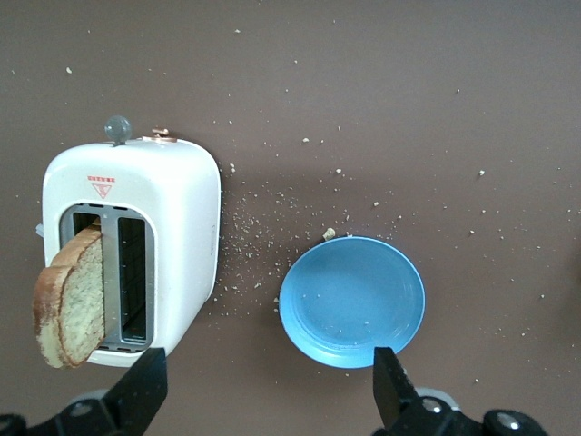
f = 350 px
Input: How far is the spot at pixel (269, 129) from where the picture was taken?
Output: It's 17.4 in away.
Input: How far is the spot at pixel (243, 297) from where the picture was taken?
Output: It's 19.8 in away.
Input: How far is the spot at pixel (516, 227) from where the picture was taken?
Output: It's 18.3 in away.
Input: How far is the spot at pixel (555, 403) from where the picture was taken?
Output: It's 21.0 in away.
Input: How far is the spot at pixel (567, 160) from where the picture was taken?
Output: It's 17.4 in away.
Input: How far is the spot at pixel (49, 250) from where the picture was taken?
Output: It's 12.6 in away.
